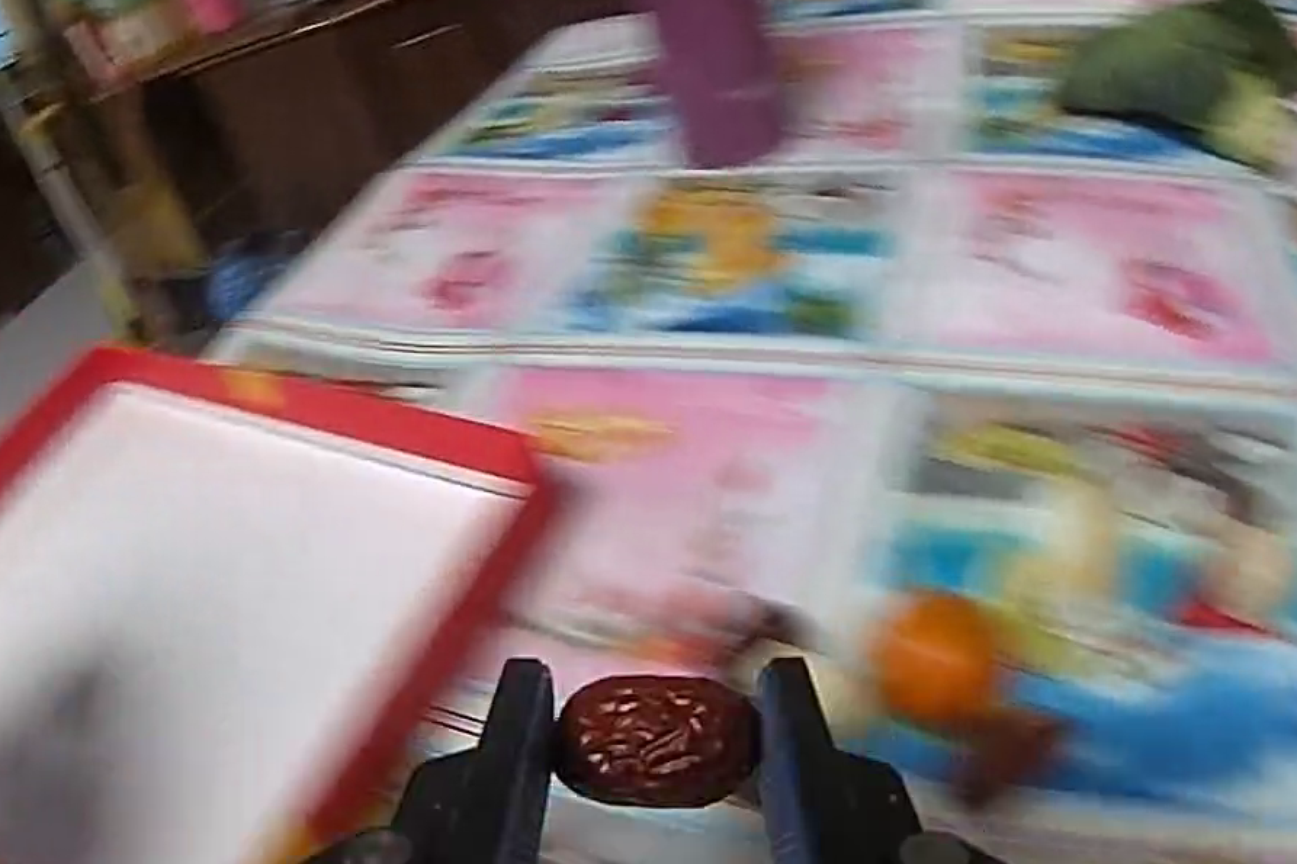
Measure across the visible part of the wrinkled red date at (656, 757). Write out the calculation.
Physical size ≈ 1.9 cm
Edges: (656, 674), (656, 809)
Apparent size = 809 − 674 = 135 px
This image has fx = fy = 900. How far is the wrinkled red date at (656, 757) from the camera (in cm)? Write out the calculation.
Distance from the camera = focal length × physical size / apparent size = 900 × 1.9 / 135 = 12.7 cm
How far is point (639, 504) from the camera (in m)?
0.26
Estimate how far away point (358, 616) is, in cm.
24.8
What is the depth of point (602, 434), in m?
0.29
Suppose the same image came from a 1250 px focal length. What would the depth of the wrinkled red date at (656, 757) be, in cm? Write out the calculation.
Distance from the camera = focal length × physical size / apparent size = 1250 × 1.9 / 135 = 17.6 cm
